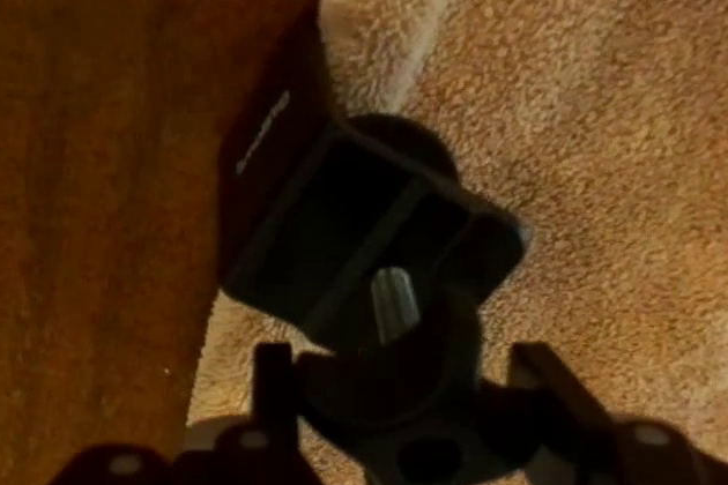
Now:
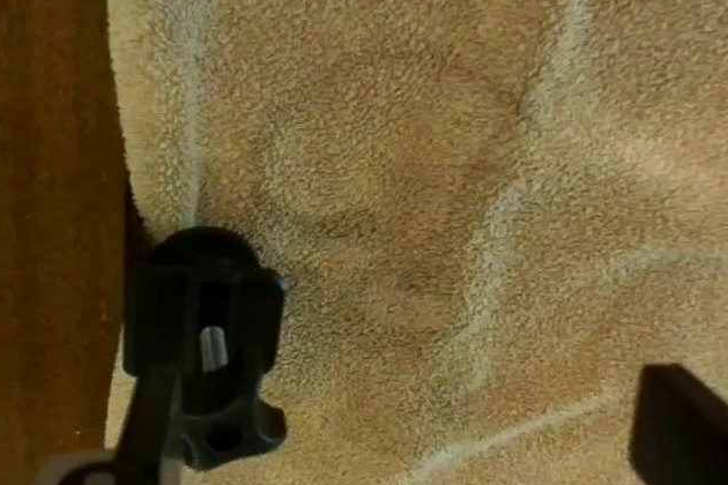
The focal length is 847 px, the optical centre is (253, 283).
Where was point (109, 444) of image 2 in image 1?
[199, 392]
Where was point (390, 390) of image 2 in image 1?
[607, 376]
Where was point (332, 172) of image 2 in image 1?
[644, 25]
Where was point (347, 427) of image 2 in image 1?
hidden
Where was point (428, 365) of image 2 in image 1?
[671, 347]
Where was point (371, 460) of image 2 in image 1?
hidden
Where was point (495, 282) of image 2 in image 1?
out of view
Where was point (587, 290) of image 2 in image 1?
out of view
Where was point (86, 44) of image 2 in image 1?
out of view
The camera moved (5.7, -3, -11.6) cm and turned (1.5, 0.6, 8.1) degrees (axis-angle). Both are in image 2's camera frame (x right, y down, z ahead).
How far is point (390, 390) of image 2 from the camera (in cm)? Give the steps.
Same point in image 1: (607, 376)
Lens distortion: small
Without the rotation = (607, 376) rotated by (-1.5, -0.6, -8.1) degrees = (609, 348)
Disparity in x = 609 - 390 = 219 px
Pixels from centre = 609 - 253 = 356 px
Depth = (focal length × move right - pixels from centre × move ahead) / disparity = (847 × 5.7 - 356 × (-11.6)) / 219 = (4827.9 - (-4129.6)) / 219 = 8957.5 / 219 = 40.9 cm
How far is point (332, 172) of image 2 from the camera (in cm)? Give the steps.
Same point in image 1: (644, 25)
Lens distortion: small
Without the rotation = (644, 25) rotated by (-1.5, -0.6, -8.1) degrees = (592, -1)
Disparity in x = 592 - 332 = 260 px
Pixels from centre = 592 - 253 = 339 px
Depth = (focal length × move right - pixels from centre × move ahead) / disparity = (847 × 5.7 - 339 × (-11.6)) / 260 = (4827.9 - (-3932.4)) / 260 = 8760.3 / 260 = 33.7 cm
